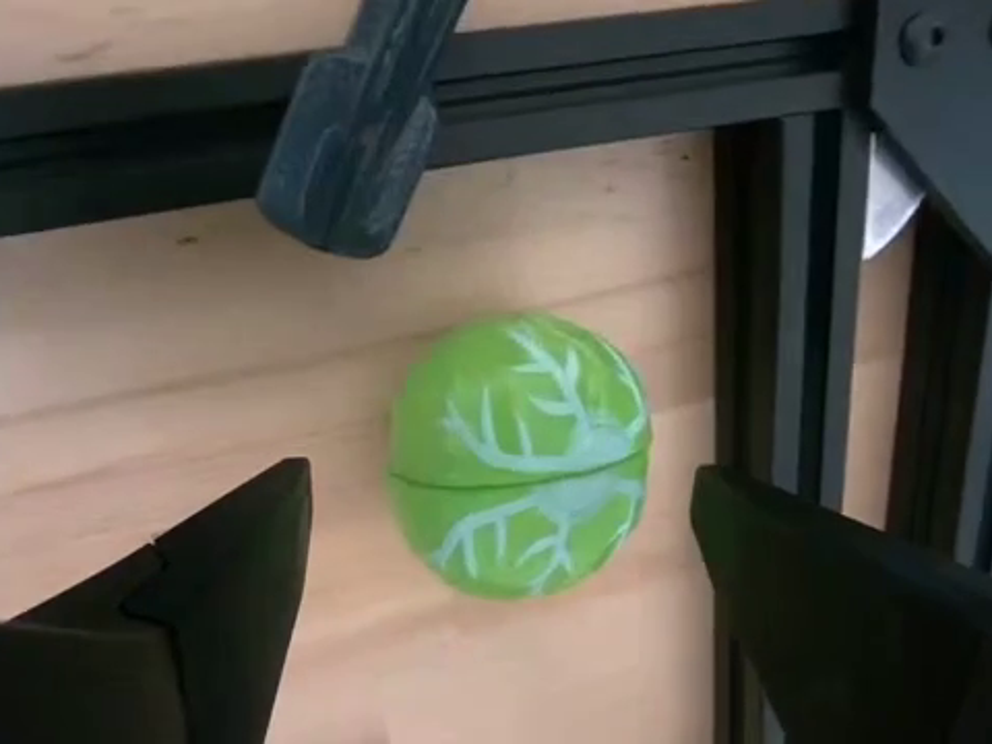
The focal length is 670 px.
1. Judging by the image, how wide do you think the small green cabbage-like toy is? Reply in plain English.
Somewhere near 4.6 cm.
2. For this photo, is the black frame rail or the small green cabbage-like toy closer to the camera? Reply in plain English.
That's the small green cabbage-like toy.
